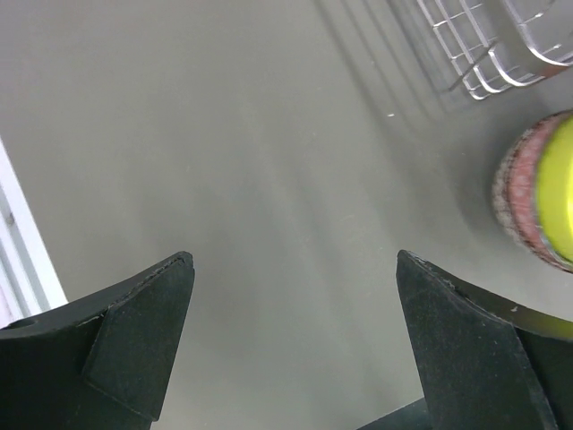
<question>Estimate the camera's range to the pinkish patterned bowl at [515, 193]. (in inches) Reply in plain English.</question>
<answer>The z-distance from the camera to the pinkish patterned bowl at [515, 193] is 9.3 in.</answer>
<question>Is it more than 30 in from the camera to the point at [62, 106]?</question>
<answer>No</answer>
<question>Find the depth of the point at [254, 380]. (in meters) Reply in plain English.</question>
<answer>The camera is separated from the point at [254, 380] by 0.286 m.</answer>
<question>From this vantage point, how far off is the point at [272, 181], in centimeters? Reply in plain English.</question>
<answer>The point at [272, 181] appears at a camera distance of 29.5 cm.</answer>
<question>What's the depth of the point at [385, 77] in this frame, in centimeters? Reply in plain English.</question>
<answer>The range from the camera to the point at [385, 77] is 30.0 cm.</answer>
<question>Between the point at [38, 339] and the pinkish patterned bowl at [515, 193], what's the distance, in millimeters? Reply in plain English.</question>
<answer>Going straight from the point at [38, 339] to the pinkish patterned bowl at [515, 193] covers 267 mm.</answer>
